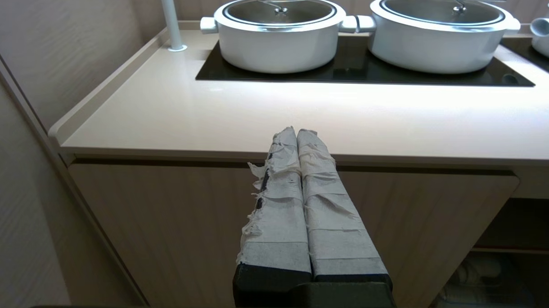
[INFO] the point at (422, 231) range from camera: 60.8 cm
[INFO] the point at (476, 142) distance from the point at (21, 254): 81.5 cm
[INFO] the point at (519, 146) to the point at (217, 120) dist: 54.9 cm
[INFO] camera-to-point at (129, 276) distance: 78.0 cm
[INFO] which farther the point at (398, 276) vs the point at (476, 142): The point at (398, 276)
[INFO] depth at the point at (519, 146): 51.5 cm
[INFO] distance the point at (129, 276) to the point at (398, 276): 70.2 cm
